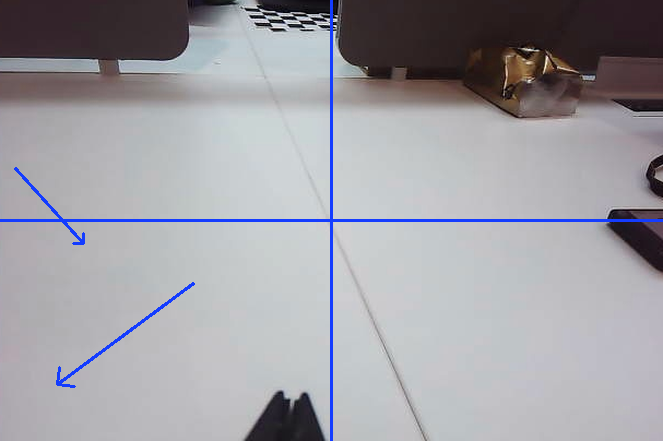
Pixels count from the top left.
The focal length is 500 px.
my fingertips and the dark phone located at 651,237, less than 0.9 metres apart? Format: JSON {"result": true}
